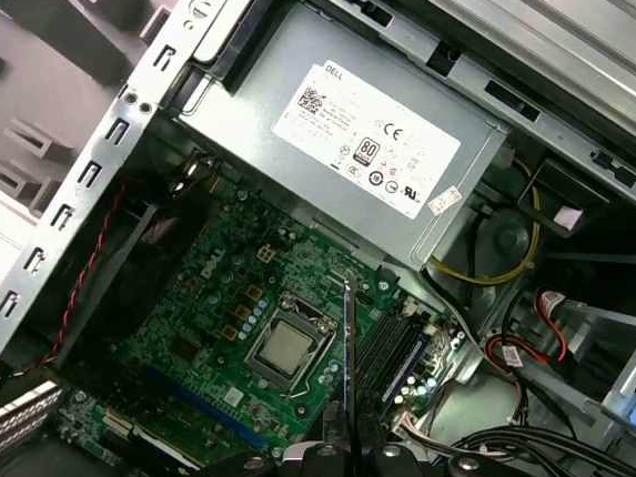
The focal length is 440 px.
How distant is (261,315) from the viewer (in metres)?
0.344

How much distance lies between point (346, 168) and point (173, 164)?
11.9 centimetres

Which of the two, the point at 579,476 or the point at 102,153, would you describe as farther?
the point at 579,476

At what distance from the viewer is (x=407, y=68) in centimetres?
20.3

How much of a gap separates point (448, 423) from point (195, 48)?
331 millimetres

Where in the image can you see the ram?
(347, 355)

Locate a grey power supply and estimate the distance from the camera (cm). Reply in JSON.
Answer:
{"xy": [369, 144], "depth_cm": 20.4}

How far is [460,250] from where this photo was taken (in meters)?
0.354

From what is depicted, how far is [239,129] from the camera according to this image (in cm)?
20.5

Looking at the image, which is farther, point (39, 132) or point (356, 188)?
point (39, 132)

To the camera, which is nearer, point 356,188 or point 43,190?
point 356,188

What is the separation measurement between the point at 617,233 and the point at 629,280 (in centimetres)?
2.7

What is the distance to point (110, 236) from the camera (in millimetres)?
203

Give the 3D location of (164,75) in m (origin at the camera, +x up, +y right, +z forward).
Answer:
(0.070, -0.066, 0.192)

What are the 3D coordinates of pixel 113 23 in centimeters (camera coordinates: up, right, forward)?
(16.8, -16.0, 34.7)

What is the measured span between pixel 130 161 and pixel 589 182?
0.692 feet

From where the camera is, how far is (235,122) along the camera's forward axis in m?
0.205

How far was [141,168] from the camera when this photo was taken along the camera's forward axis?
22.6 cm

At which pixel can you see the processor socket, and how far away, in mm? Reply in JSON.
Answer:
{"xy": [284, 349], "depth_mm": 339}

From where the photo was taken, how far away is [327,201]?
0.671 ft
